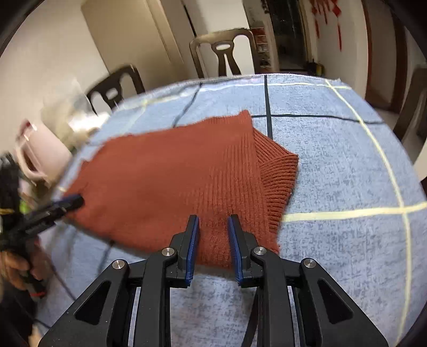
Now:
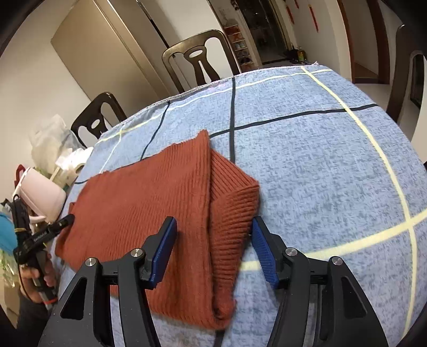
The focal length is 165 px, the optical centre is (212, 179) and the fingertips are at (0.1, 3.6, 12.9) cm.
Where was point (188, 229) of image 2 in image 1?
[240, 181]
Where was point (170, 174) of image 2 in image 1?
[213, 140]
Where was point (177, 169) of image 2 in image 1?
[221, 137]
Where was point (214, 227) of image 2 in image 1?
[263, 182]
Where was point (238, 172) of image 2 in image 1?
[278, 146]
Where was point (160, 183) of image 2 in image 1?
[201, 146]
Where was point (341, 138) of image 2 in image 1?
[355, 139]
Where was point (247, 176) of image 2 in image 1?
[286, 150]
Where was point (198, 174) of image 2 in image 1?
[245, 142]
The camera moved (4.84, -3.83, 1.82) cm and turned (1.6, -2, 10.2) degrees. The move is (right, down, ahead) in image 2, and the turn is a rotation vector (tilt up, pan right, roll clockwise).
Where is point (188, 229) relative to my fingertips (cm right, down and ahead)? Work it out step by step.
Match in image 1: (240, 181)
Lens distortion: small
With the camera's turn undone = (240, 181) rotated by (-1.6, 2, -10.2) degrees = (246, 180)
Shift in x = 246 - 188 = 58 px
Pixels from centre = 246 - 212 = 34 px
Depth = (focal length * move right - pixels from centre * move ahead) / shift = (165 * 4.84 - 34 * 1.82) / 58 = (798.6 - 61.88) / 58 = 736.72 / 58 = 12.7 cm
Right of the camera ~ -1.9 cm
Down from the camera ~ 4.0 cm
Offset = (right, down, depth) - fingertips = (-1.9, 4.0, 12.7) - (0.1, 3.6, 12.9) = (-2.0, 0.4, -0.2) cm
If I closed now, would that point be between the fingertips? yes
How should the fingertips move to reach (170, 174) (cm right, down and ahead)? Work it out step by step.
Match in image 1: (213, 140)
Lens distortion: small
With the camera's turn undone = (213, 140) rotated by (-1.6, 2, -10.2) degrees = (212, 145)
Shift in x = 212 - 170 = 42 px
Pixels from centre = 212 - 212 = 0 px
Depth = (focal length * move right - pixels from centre * move ahead) / shift = (165 * 4.84 - 0 * 1.82) / 42 = (798.6 - 0) / 42 = 798.6 / 42 = 19.0 cm
Right of the camera = (x - centre x) * depth / focal length = (170 - 212) * 19.0 / 165 = -4.8 cm
Down from the camera = (y - centre y) * depth / focal length = (174 - 179) * 19.0 / 165 = -0.6 cm
Offset = (right, down, depth) - fingertips = (-4.8, -0.6, 19.0) - (0.1, 3.6, 12.9) = (-4.9, -4.2, 6.1) cm
If I closed now, would that point be between the fingertips? no
